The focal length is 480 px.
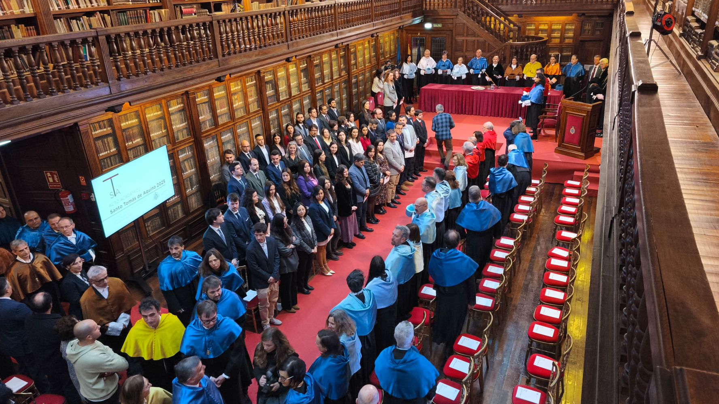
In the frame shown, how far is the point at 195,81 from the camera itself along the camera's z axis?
8.21 m

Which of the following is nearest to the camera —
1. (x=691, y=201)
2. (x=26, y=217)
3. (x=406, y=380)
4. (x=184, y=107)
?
(x=691, y=201)

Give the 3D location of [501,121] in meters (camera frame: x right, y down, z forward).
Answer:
(4.28, -2.42, 14.36)

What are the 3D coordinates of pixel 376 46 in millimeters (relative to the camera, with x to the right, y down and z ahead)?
(571, -5227, 16070)

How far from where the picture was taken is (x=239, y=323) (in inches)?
203

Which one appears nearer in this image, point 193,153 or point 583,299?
point 583,299

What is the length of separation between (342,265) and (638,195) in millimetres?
6504

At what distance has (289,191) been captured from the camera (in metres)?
7.80

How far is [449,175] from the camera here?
7.78m

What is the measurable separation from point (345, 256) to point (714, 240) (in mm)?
6498

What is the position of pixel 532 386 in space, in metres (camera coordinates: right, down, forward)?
(1.90, 2.03, 5.23)

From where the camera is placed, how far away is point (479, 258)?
7.42m

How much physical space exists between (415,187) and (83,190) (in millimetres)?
6887

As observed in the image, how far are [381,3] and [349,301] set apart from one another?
12119mm

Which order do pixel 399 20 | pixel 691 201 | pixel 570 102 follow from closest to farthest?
pixel 691 201 < pixel 570 102 < pixel 399 20

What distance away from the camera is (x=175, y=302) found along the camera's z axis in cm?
587

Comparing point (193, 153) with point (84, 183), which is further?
point (193, 153)

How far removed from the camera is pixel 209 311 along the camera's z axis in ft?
14.0

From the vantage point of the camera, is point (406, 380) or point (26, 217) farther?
point (26, 217)

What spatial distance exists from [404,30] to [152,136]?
1217 cm

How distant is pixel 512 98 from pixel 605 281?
12.1 metres

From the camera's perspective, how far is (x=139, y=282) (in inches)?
302

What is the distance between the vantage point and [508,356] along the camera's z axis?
238 inches
